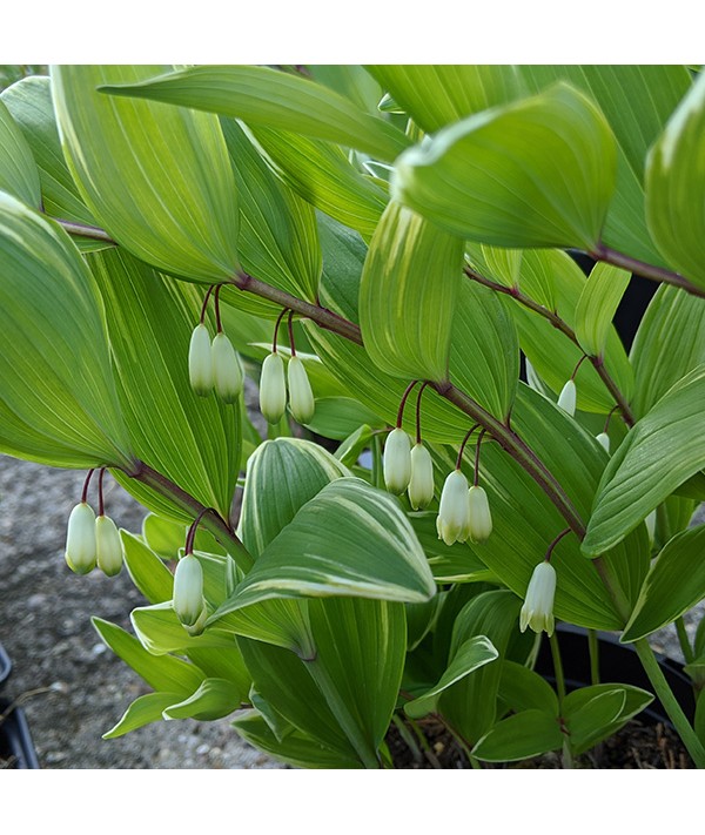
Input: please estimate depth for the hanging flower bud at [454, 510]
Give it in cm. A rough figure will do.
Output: 39 cm
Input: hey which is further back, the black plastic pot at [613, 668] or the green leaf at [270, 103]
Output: the black plastic pot
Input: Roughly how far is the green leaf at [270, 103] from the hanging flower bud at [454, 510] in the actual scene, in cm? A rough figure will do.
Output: 13 cm
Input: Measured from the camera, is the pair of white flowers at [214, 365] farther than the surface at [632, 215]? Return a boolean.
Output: true
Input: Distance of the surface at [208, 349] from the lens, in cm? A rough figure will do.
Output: 40 cm
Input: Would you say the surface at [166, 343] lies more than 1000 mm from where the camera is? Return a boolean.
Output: false
